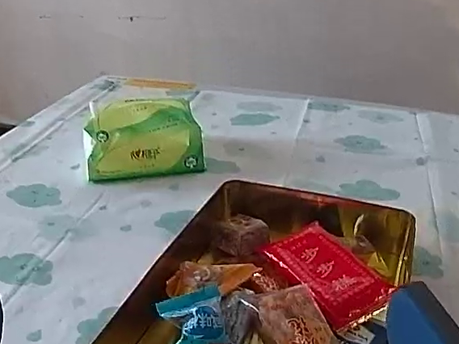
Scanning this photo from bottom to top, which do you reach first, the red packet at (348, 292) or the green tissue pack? The red packet
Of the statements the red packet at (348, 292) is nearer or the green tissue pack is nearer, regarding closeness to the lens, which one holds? The red packet is nearer
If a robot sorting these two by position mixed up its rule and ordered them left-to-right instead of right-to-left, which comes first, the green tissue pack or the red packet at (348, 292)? The green tissue pack
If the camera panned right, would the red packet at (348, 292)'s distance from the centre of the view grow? No
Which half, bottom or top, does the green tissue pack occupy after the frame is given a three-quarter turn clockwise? Bottom
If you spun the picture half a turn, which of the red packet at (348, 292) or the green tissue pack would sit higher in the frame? The red packet
